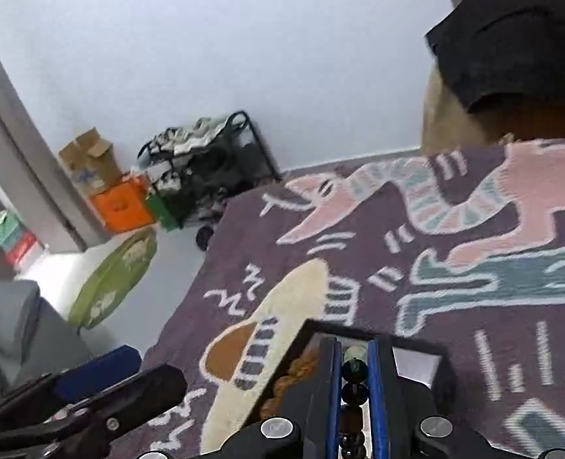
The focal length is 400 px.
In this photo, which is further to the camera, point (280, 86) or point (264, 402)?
point (280, 86)

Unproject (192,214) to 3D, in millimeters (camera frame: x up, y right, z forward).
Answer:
(84, -506, 2225)

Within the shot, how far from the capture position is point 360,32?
1.48 metres

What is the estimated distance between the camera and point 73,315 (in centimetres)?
211.0

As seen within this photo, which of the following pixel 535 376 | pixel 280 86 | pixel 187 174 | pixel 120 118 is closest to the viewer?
pixel 535 376

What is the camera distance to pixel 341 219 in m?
0.45

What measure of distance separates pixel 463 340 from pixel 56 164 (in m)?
2.73

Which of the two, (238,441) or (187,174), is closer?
(238,441)

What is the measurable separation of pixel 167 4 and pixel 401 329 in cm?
185.8

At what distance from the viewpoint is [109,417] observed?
0.433 feet

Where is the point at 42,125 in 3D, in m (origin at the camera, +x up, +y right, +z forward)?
(0.729, -1.716, 2.423)

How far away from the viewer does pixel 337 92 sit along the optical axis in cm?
169.9

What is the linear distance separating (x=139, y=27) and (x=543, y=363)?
2.08m

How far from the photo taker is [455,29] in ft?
1.72

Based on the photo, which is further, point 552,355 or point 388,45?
point 388,45

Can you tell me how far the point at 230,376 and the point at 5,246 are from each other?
362.8 centimetres

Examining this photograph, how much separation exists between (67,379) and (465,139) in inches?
22.03

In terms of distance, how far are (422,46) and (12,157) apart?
8.549 ft

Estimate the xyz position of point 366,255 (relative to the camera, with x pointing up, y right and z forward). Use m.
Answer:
(-0.025, 0.082, 0.391)

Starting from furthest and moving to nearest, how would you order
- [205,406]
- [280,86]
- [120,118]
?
[120,118] → [280,86] → [205,406]

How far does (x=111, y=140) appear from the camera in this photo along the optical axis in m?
2.32

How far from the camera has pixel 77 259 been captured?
268.1 centimetres

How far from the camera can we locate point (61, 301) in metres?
2.32
